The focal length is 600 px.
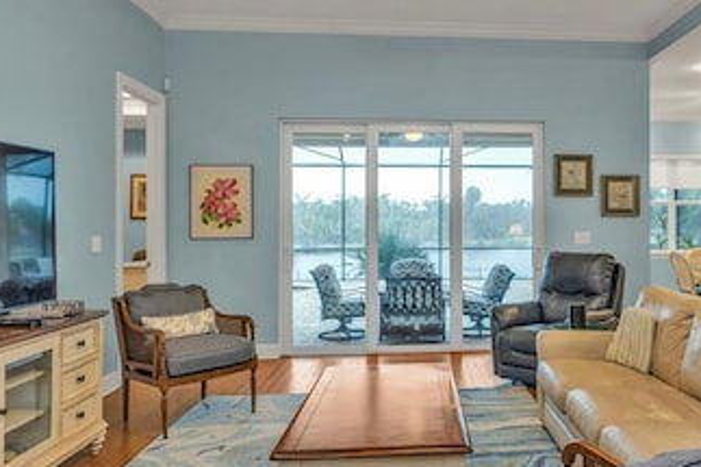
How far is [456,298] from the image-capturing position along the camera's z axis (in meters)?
5.59

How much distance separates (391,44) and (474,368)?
3.00 metres

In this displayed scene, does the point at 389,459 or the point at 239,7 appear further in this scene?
the point at 239,7

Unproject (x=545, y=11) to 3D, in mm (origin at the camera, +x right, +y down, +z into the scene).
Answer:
(1684, -1895, 4846)

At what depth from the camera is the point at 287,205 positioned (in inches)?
223

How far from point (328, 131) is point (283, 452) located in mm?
3925

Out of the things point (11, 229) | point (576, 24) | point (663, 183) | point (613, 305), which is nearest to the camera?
point (11, 229)

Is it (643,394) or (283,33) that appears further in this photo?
(283,33)

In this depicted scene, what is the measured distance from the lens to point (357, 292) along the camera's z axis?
5.70 m

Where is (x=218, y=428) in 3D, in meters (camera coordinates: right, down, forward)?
(-0.74, 1.16, 3.79)

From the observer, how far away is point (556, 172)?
17.8 ft

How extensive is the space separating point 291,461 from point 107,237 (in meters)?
3.02

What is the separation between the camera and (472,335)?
18.5 feet

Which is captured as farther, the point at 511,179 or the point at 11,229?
the point at 511,179

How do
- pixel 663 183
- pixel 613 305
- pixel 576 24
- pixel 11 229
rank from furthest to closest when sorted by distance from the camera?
pixel 663 183 → pixel 576 24 → pixel 613 305 → pixel 11 229

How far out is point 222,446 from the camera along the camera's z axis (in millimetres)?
3514

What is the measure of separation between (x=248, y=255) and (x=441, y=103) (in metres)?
2.24

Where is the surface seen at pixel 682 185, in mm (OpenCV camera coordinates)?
(5012, -718, 8234)

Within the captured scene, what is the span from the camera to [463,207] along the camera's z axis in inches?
219

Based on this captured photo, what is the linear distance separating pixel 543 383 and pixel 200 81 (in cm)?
401

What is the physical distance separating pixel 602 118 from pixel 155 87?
4020mm

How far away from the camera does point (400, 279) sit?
18.4 feet

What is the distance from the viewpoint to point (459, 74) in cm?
546
